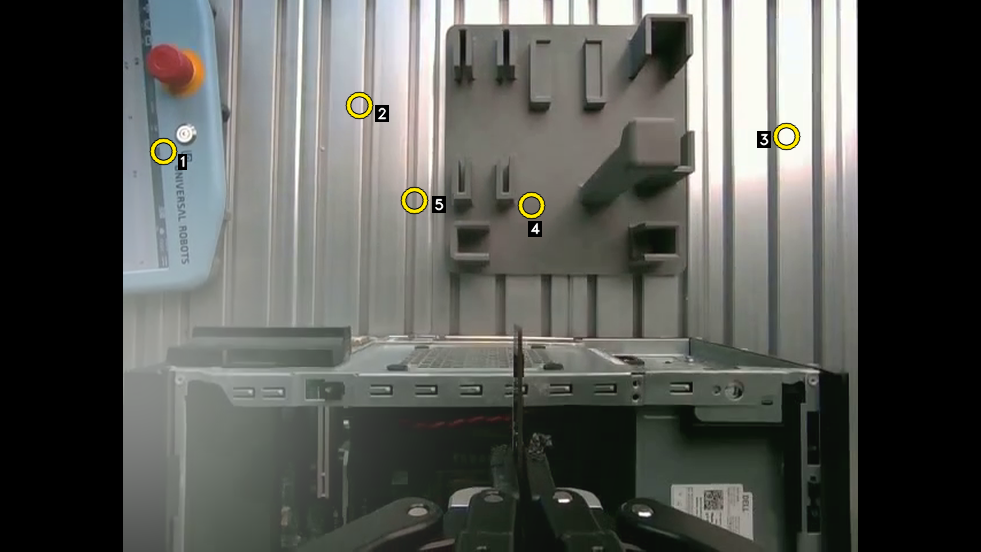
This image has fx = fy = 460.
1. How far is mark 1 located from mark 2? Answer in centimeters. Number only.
16
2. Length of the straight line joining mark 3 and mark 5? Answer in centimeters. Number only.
33
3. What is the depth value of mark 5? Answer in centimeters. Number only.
39
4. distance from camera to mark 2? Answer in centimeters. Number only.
40
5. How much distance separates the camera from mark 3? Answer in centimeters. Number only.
40
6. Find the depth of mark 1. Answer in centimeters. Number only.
36
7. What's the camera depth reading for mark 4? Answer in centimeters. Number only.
39
